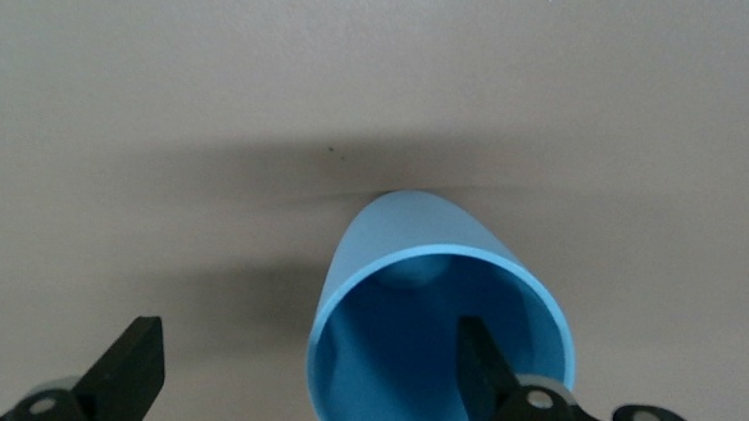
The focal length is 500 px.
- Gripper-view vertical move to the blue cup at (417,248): Up.
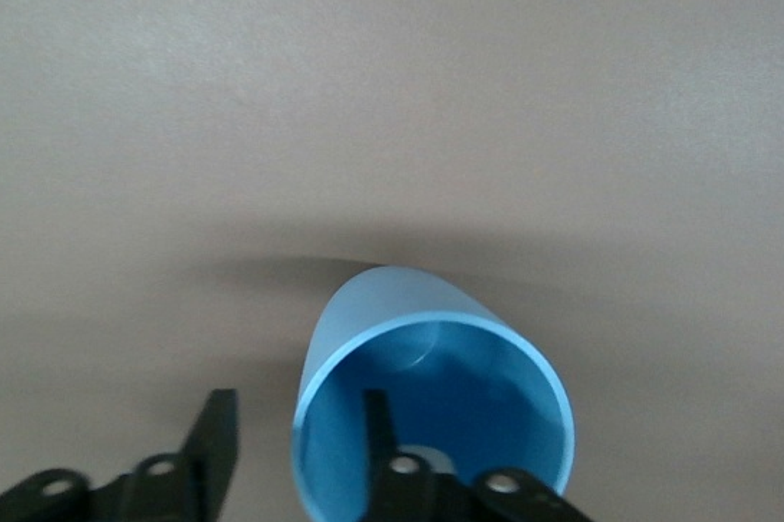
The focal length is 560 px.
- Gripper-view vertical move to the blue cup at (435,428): Down.
